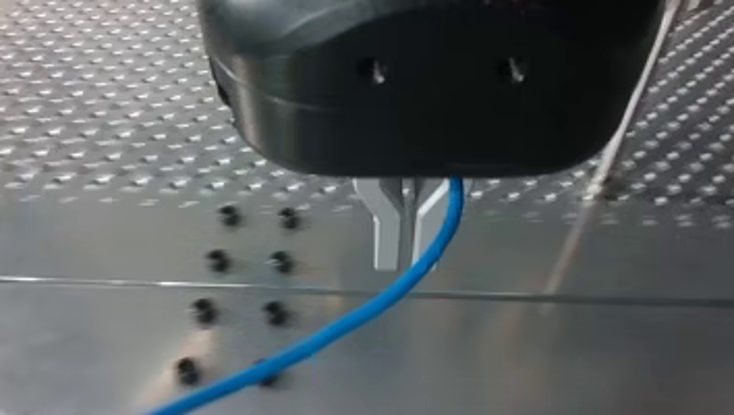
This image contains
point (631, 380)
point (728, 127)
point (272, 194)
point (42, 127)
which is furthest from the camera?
point (728, 127)

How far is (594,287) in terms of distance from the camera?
297 mm

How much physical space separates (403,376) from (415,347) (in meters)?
0.016

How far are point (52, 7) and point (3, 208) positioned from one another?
225mm

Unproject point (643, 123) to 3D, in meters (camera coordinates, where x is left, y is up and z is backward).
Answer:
(-0.173, 0.052, -0.398)

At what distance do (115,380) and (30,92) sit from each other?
229mm

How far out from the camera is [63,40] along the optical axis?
0.441 metres

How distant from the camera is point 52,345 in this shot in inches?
10.16

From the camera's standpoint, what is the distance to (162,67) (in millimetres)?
422

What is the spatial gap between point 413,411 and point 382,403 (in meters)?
0.013

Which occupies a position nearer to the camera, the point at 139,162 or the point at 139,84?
the point at 139,162

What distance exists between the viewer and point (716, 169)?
0.368 metres

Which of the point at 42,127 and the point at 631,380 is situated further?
the point at 42,127

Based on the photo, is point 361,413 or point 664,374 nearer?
point 361,413

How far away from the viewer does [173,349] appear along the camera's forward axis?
0.260 metres

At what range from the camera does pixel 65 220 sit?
12.26 inches

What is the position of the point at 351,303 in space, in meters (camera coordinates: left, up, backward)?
(0.007, -0.043, -0.282)

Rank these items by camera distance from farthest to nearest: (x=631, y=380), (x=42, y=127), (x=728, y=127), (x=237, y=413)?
(x=728, y=127) → (x=42, y=127) → (x=631, y=380) → (x=237, y=413)

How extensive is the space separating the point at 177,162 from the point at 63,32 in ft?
0.585

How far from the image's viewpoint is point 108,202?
1.062 ft

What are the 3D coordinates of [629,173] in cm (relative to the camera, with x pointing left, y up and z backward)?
(-14.9, 1.9, -36.1)

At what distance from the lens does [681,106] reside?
41.4cm
